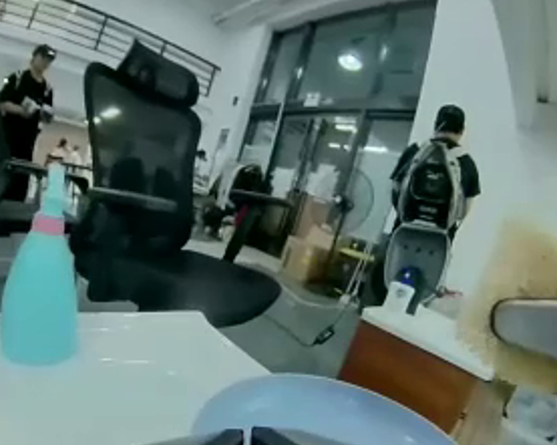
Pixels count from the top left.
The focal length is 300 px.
Prompt: Find the depth of the point at 276,297. Tell me briefly.
Response: 947 mm.

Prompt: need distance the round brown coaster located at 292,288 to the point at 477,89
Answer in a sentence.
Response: I don't see the round brown coaster anywhere in the frame.

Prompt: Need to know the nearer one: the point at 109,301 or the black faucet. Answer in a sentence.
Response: I'd need a view that shows the black faucet, and this one doesn't.

